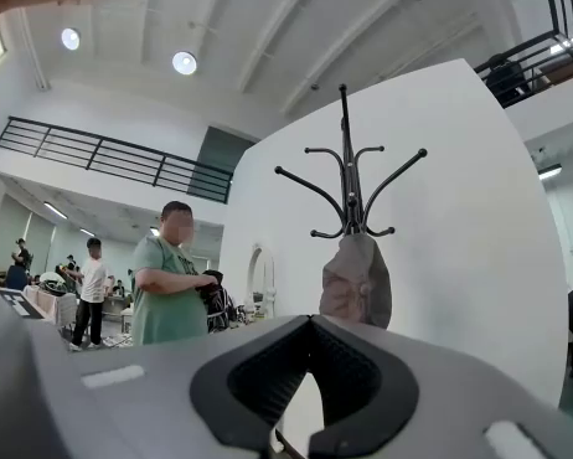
- What's the z-distance of point (x=213, y=115) from the camera in m? Just the number.
= 4.77
- Say which is nearer to the lens: point (x=226, y=205) or point (x=282, y=118).
= point (x=226, y=205)
- How much farther from the camera is point (x=151, y=221) than point (x=416, y=321) in m? Just the number.
= 3.82
- Farther one, point (x=164, y=155) or point (x=232, y=117)?
= point (x=232, y=117)
- Distance of point (x=282, y=118) relative to point (x=213, y=115) in m? Just the number.
= 2.21
